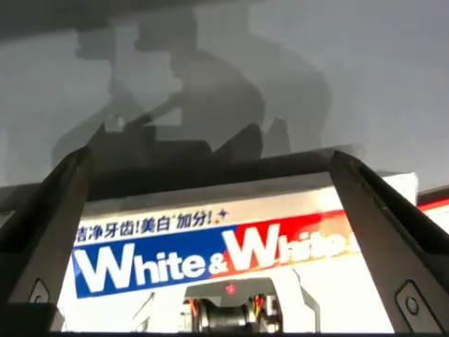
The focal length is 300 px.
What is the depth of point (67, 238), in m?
0.102
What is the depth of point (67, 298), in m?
0.140
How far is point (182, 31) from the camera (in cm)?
17.7
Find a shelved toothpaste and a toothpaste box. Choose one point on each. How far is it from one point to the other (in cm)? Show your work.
Shelved toothpaste: at (131, 265), depth ≈ 14.2 cm
Toothpaste box: at (224, 257), depth ≈ 14.6 cm
Offset across the image ≈ 4.4 cm
Depth offset = 14.6 - 14.2 = 0.4 cm
Total distance = sqrt(offset across the image^2 + depth offset^2) = sqrt(4.4^2 + 0.4^2) = 4.4 cm
